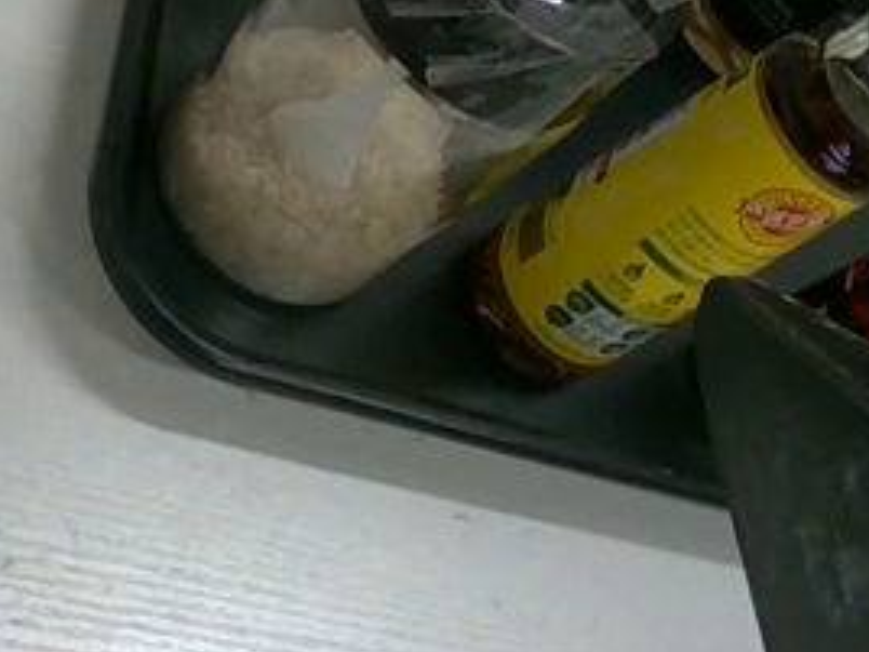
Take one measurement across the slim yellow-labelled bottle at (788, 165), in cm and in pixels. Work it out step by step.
Physical size ≈ 3.5 cm
Opposite edges: (732, 79), (828, 226)
Size in pixels = √((828 - 732)² + (226 - 79)²) = 176 px
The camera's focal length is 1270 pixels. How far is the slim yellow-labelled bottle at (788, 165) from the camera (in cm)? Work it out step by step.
Depth = focal length × physical size / size in pixels = 1270 × 3.5 / 176 = 25.3 cm
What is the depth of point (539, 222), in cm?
30.1
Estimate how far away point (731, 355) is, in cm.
13.7
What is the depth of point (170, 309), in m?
0.25
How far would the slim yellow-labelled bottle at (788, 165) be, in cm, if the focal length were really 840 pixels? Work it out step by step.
Depth = focal length × physical size / size in pixels = 840 × 3.5 / 176 = 16.7 cm
